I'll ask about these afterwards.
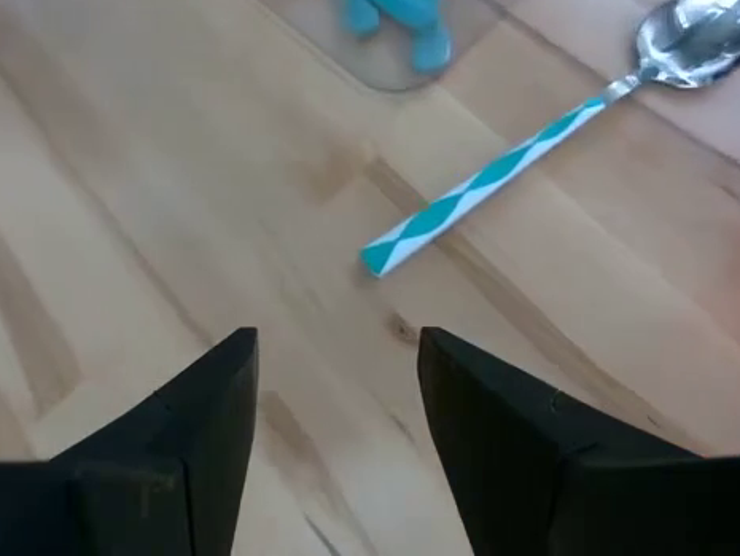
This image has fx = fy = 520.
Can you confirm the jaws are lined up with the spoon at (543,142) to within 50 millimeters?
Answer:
no
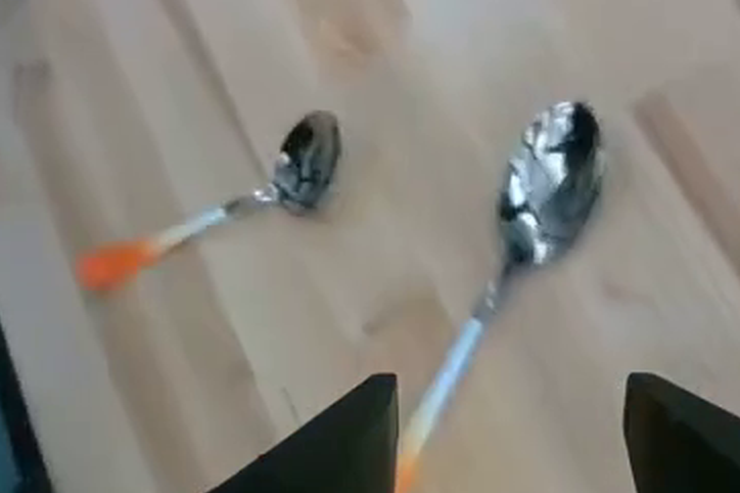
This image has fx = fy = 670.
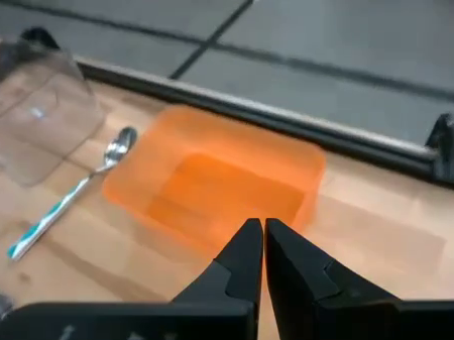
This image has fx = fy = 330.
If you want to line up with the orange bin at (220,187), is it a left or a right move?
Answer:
left
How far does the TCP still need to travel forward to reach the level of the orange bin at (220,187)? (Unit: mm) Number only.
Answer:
242
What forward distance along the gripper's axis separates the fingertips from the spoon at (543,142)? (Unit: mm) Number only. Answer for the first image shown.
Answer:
125
